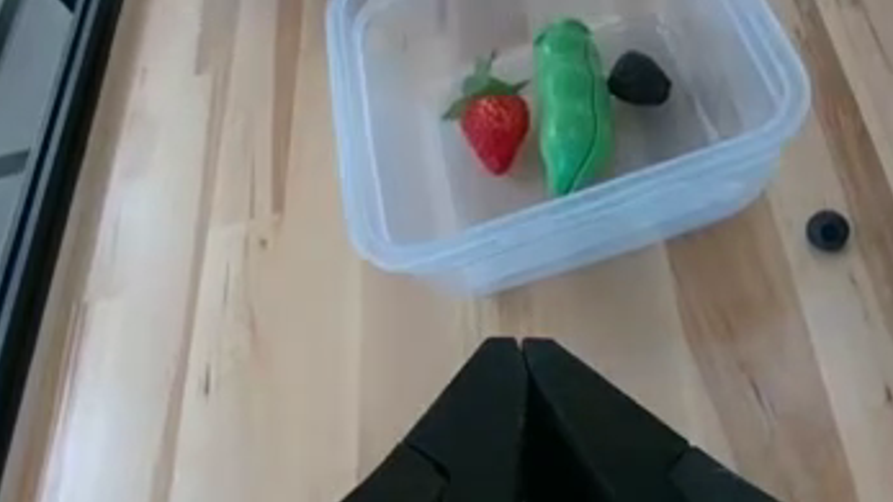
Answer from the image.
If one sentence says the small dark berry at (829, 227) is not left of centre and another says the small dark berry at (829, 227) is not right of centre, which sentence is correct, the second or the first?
The first

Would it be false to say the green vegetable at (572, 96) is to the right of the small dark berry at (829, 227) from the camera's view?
Yes

